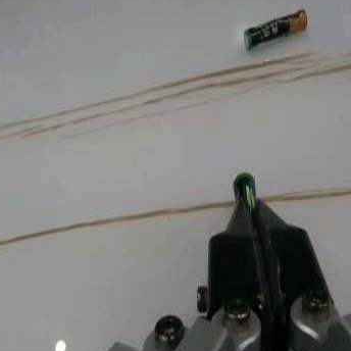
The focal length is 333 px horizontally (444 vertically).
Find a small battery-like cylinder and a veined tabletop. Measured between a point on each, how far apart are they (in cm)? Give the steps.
Small battery-like cylinder: pixel (275, 29), depth ~ 21.7 cm
Veined tabletop: pixel (47, 237), depth ~ 15.9 cm
Offset across the image ~ 15.6 cm
Depth offset = 21.7 - 15.9 = 5.8 cm
Total distance = sqrt(offset across the image**2 + depth offset**2) = sqrt(15.6**2 + 5.8**2) = 16.6 cm
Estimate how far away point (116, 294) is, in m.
0.138
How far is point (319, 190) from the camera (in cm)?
15.3
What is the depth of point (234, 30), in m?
0.239
